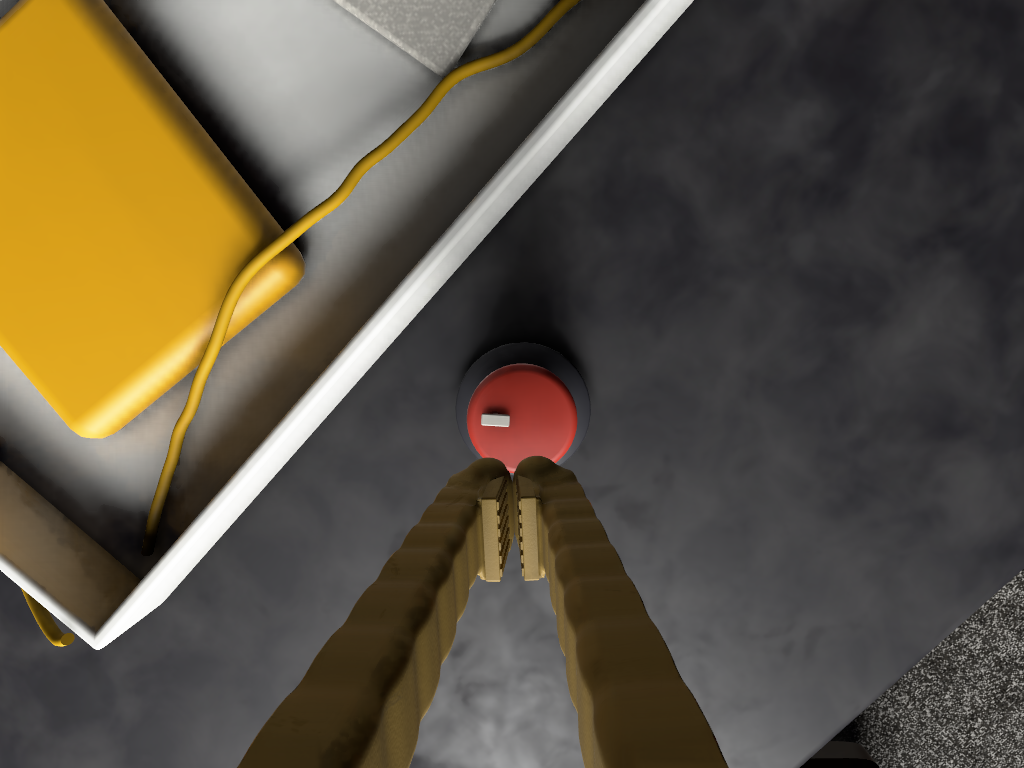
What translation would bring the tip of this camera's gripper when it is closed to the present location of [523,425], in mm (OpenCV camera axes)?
(5, -32, 34)

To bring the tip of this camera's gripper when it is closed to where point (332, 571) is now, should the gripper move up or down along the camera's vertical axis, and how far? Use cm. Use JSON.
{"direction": "down", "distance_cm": 6.0}

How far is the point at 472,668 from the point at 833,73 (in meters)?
0.39

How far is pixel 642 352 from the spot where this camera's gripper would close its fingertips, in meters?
0.12

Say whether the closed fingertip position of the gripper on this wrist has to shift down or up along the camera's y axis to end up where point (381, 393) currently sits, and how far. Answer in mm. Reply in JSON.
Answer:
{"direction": "up", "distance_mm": 48}

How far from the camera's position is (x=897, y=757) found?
3.622ft

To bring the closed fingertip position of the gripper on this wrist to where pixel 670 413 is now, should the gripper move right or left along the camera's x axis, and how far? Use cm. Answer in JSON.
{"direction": "right", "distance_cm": 8.9}

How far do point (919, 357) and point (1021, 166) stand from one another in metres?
0.11

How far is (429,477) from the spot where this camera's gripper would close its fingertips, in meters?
0.09

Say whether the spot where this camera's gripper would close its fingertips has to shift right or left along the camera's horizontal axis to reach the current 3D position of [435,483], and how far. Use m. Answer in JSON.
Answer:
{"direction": "left", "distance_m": 0.046}

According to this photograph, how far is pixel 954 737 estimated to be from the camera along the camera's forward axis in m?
1.09

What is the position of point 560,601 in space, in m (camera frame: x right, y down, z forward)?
(0.013, 0.058, 0.140)

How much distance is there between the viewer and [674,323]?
292 millimetres

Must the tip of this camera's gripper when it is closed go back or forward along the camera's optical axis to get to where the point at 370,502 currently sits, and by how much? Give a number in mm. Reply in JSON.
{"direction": "forward", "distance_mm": 83}

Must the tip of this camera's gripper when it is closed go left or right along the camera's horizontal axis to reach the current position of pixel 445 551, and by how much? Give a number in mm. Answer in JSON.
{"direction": "left", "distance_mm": 20}

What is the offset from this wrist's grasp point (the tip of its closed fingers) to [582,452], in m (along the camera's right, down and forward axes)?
(0.040, -0.014, 0.075)

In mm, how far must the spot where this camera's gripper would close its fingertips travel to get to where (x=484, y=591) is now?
113

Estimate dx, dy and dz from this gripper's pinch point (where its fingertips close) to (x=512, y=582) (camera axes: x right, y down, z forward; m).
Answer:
(0.000, 0.065, 0.085)

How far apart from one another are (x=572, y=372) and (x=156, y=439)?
0.798ft

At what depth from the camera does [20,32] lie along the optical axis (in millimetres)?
255
